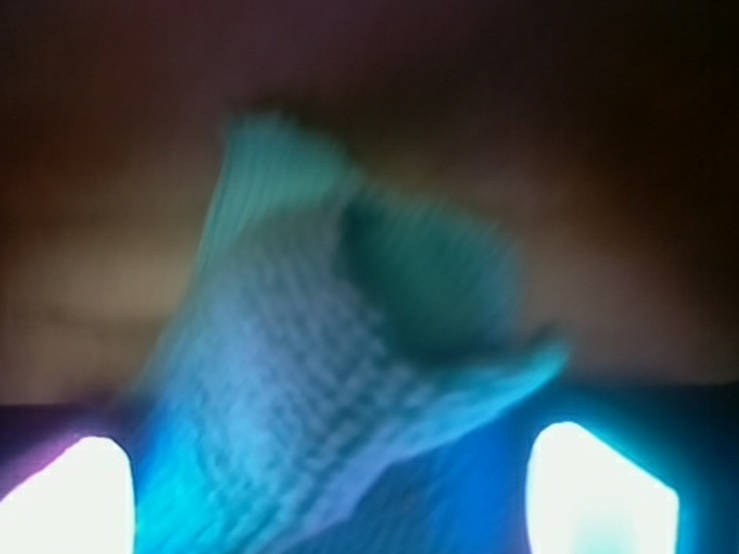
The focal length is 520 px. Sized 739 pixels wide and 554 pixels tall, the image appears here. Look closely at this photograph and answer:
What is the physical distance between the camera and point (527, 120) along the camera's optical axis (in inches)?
4.10

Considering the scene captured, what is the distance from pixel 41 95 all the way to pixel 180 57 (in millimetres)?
31

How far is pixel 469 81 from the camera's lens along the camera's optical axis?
10.3 cm

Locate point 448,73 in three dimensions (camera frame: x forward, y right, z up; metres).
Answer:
(0.103, 0.016, 0.040)

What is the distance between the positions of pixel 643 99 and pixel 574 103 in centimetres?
1.4

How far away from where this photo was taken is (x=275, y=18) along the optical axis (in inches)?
3.94

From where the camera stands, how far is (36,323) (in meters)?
0.100

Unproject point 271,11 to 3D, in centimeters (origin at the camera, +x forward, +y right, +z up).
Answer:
(10.0, -1.9, 5.3)

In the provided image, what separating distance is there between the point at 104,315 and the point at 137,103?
45 millimetres

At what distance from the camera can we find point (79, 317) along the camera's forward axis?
101mm

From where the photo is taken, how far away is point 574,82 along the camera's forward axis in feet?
0.342

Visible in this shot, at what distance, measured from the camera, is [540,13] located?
103 mm

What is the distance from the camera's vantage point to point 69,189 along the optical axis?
10.1 cm
